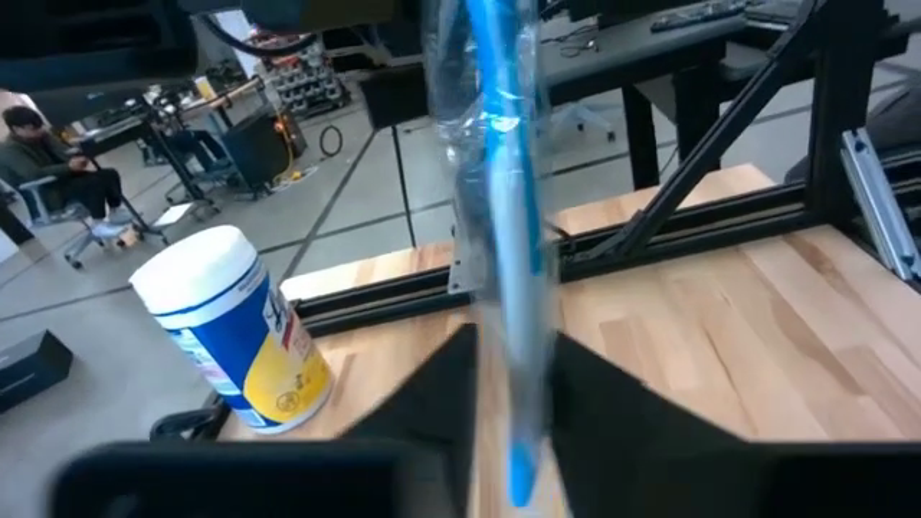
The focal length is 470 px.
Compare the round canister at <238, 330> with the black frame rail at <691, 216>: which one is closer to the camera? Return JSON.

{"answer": "round canister"}

